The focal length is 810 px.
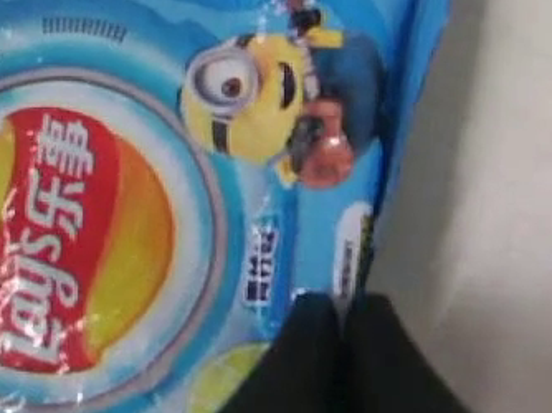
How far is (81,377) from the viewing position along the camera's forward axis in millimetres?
137

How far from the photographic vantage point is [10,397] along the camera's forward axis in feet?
0.462

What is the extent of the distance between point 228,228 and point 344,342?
0.113ft

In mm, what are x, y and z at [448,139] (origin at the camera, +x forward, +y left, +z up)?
(147, -32, 12)

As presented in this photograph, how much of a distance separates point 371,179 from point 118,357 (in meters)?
0.050

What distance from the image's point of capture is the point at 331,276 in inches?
5.04

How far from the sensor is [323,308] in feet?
0.382

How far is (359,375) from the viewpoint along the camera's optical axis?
0.312ft

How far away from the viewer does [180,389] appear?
0.435 ft

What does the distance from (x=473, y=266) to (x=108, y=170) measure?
65 mm

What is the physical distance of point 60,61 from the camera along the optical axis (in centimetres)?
14.3

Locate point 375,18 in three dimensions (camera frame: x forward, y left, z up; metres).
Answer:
(0.130, -0.016, 0.031)

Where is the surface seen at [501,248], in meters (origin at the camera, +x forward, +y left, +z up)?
(0.141, -0.039, -0.007)

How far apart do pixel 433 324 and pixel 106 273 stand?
5.8 cm

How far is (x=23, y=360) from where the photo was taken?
14.0 cm

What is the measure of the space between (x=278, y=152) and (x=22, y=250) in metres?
0.047

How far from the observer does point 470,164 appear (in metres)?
0.145

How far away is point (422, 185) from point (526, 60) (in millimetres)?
29
